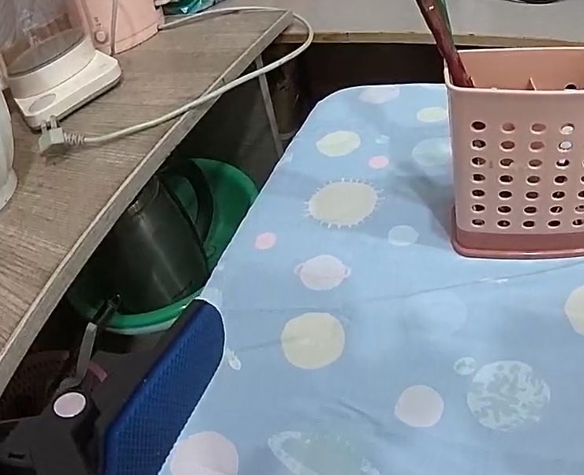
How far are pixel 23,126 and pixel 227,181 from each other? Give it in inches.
My estimate is 13.5 in.

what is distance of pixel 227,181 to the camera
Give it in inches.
30.8 in from the camera.

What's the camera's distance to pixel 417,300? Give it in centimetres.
Pixel 417,300 sits about 34.5 cm away.

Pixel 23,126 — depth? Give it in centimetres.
The depth is 55.6 cm.

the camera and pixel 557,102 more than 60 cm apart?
No

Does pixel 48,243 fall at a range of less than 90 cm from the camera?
Yes

